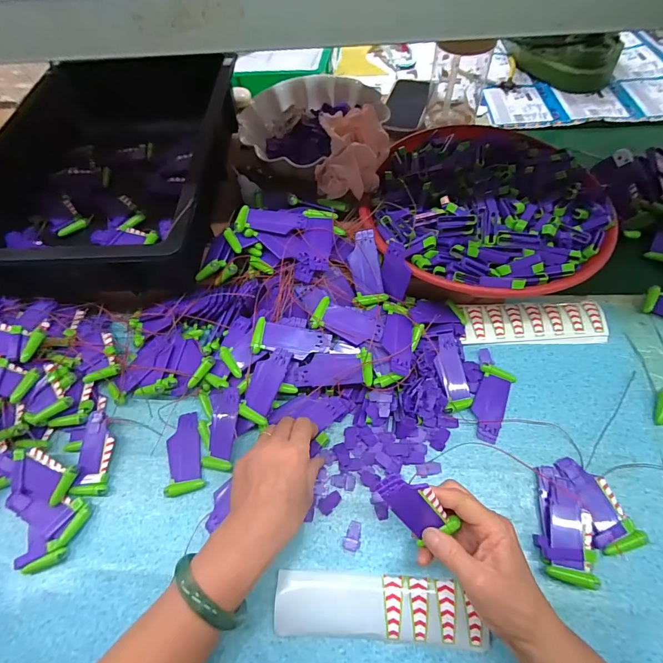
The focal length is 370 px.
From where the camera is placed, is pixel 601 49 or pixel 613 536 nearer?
pixel 613 536

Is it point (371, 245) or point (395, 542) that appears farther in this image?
point (371, 245)

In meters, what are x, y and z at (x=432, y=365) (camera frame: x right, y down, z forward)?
(0.118, 0.039, 0.429)

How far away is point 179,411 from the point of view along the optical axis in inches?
17.68

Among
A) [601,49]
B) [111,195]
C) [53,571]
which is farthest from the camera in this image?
[601,49]

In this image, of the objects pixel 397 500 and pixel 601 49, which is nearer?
pixel 397 500

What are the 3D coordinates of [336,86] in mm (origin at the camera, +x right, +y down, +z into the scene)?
(9, -405, 609)

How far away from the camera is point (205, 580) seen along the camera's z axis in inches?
11.47

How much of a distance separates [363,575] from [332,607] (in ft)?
0.133

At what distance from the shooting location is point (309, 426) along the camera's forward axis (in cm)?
37.5

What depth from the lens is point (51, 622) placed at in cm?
35.6

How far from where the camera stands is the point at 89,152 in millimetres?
617

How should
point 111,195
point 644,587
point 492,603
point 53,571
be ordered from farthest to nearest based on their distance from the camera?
point 111,195
point 53,571
point 644,587
point 492,603

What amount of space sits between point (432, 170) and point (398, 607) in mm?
520

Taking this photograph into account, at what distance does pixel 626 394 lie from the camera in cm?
42.7

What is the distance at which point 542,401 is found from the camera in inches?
17.11

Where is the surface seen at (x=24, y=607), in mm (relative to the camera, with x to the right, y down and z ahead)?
(-304, 273, 363)

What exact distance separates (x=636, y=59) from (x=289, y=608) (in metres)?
1.218

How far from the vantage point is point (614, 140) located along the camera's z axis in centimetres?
67.6

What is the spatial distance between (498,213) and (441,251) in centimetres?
8.6

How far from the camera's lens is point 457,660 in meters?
0.325

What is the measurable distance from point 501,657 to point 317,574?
0.175m

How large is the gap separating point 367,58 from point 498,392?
0.873m
